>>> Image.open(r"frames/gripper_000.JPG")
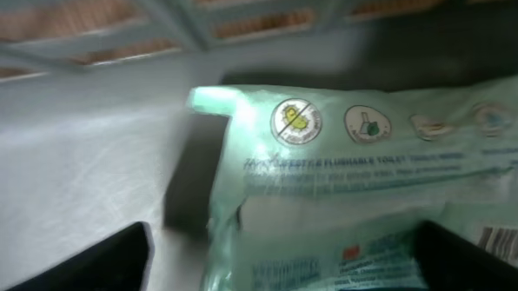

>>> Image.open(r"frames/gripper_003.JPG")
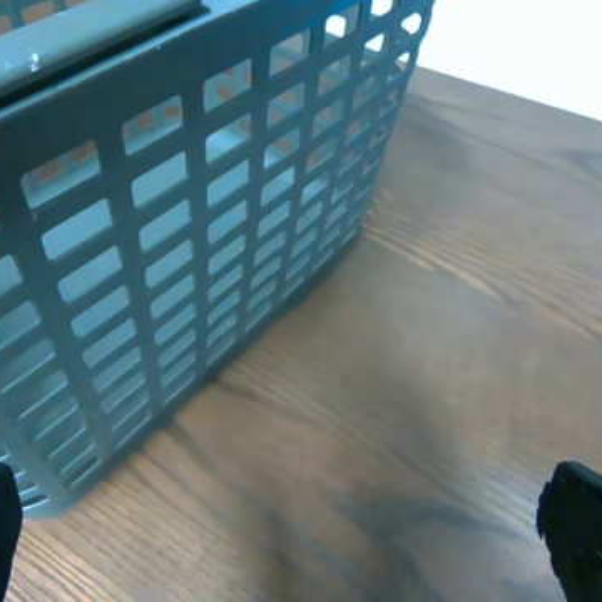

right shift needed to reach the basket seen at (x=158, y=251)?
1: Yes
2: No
2
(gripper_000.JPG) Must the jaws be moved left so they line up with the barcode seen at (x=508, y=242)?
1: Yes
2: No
2
